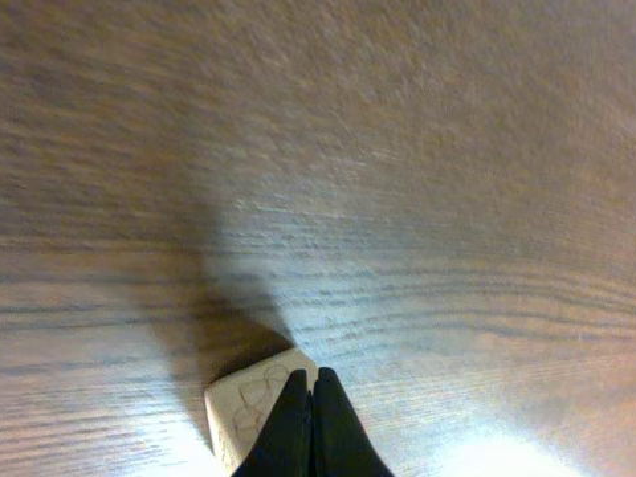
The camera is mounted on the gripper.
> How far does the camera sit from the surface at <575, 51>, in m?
About 0.155 m.
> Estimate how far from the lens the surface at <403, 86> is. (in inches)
About 4.6 in.
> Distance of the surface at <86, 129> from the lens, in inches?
About 3.2 in.
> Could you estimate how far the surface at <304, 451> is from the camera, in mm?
About 67 mm.
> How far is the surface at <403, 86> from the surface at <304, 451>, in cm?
About 9.4 cm.
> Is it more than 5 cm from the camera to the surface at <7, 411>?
Yes.
